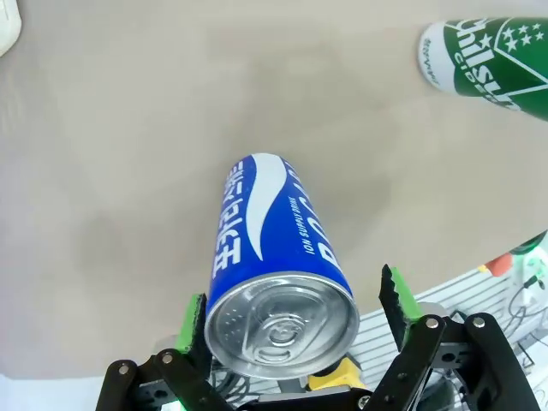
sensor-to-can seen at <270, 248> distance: 4.0 inches
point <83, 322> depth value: 10.2 inches
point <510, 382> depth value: 2.7 inches
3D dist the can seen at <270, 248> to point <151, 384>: 2.4 inches
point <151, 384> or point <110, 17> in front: Point <151, 384>
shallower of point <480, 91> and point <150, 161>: Point <480, 91>
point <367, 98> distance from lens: 7.6 inches
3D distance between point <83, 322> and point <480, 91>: 14.8 inches
